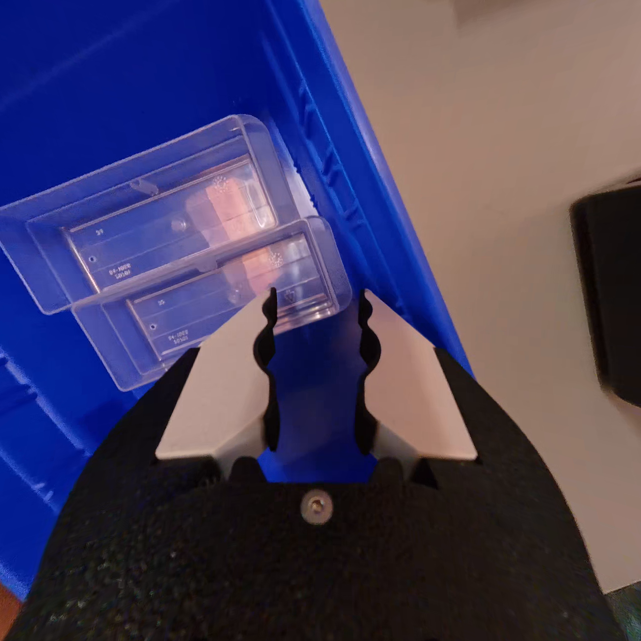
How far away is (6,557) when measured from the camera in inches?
4.53

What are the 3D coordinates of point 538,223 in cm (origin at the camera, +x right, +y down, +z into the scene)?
(15.5, -6.8, 19.5)

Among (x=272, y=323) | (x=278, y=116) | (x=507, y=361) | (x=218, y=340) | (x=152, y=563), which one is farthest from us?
(x=507, y=361)

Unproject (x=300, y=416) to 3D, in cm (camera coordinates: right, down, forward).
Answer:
(-1.7, 7.8, 21.7)

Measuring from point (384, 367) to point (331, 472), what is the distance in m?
0.18

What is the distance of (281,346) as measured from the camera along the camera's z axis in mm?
204

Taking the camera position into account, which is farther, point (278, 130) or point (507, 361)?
point (507, 361)

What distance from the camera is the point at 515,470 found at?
6.0 cm

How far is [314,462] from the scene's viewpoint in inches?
8.96

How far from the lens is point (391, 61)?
0.552 feet

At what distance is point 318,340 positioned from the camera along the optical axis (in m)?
0.20

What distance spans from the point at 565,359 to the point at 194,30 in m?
0.31

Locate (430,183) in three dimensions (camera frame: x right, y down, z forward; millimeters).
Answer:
(74, -93, 186)

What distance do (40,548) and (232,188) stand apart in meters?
0.21

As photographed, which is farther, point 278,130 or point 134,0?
point 278,130

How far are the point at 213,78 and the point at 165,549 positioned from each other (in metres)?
0.17

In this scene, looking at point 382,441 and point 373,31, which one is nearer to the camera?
point 382,441

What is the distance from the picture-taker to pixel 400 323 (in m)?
0.11

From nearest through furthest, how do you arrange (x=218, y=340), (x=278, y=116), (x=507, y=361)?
(x=218, y=340) → (x=278, y=116) → (x=507, y=361)

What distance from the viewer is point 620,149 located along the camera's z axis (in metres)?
0.19

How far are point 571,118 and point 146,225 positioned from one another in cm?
28.8

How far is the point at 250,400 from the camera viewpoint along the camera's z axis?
7.5 cm

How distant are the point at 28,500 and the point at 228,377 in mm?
140
